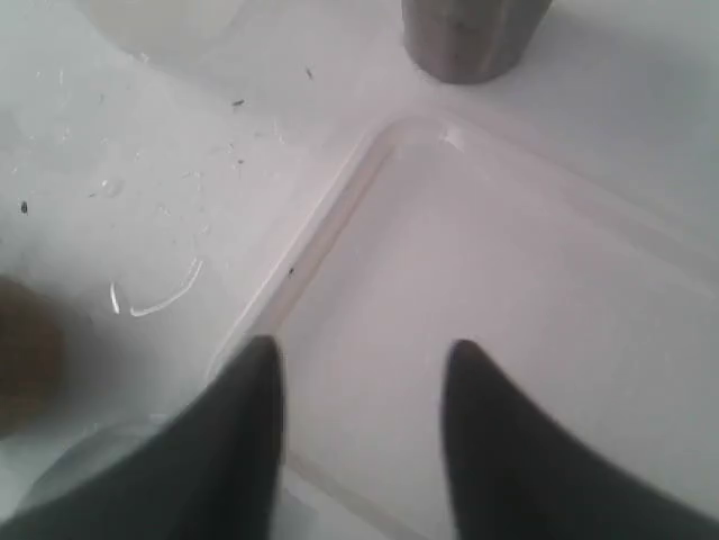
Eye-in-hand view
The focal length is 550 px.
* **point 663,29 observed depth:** 0.274 m
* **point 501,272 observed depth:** 0.243 m
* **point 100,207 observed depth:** 0.264 m
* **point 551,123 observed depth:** 0.262 m
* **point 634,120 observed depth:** 0.262 m
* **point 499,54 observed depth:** 0.238 m
